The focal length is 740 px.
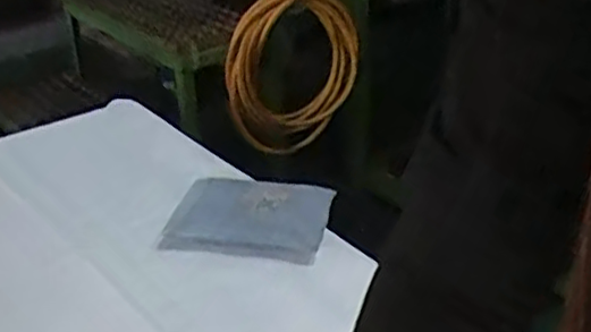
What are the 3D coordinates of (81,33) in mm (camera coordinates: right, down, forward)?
(-635, -393, 2216)

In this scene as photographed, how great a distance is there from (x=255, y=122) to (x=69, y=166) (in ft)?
2.535

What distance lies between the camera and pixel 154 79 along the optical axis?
8.355ft

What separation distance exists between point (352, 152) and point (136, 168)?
4.421 feet

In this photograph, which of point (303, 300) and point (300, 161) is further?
point (300, 161)

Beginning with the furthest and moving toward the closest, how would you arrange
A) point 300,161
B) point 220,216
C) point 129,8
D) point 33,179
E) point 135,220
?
point 129,8
point 300,161
point 33,179
point 135,220
point 220,216

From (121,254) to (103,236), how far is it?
54 millimetres

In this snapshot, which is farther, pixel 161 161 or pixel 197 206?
pixel 161 161

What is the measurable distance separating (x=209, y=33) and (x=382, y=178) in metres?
0.792

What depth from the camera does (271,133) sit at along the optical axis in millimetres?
1789

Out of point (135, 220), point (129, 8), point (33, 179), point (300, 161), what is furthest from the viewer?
point (129, 8)

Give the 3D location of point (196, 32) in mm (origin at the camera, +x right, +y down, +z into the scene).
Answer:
(-221, -299, 1665)

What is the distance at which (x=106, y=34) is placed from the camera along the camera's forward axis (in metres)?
2.326

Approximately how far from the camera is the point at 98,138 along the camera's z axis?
1.049 meters

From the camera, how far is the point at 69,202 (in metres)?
0.926

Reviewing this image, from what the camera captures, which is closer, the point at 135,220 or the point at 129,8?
the point at 135,220

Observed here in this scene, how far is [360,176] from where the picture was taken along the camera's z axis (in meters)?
2.273

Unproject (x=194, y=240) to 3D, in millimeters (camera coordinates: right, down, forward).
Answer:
(-104, 77, 769)

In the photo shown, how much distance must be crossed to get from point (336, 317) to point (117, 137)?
1.615 feet

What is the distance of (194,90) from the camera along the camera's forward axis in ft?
5.443

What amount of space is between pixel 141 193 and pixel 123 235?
9.2cm

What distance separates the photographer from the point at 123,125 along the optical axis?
106.2 centimetres

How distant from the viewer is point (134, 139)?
3.374ft
